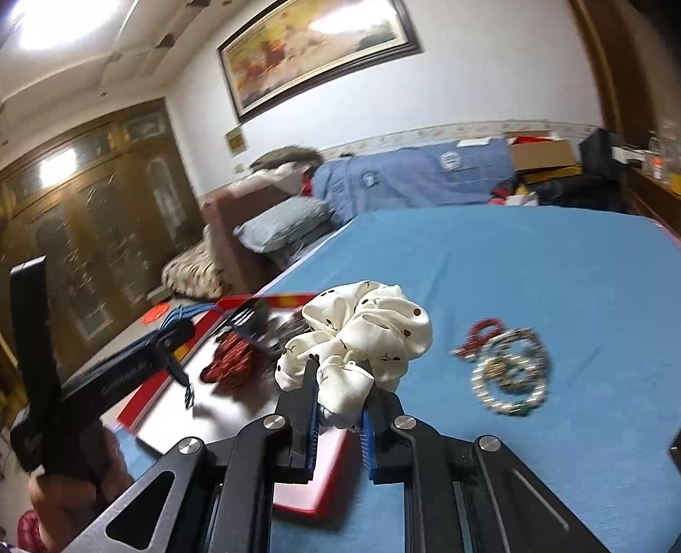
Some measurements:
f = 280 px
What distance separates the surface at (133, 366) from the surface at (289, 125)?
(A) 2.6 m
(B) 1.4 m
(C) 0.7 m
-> (A) 2.6 m
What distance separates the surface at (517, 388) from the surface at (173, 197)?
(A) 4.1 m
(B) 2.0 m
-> (A) 4.1 m
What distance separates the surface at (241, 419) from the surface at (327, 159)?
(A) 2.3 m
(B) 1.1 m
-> (A) 2.3 m
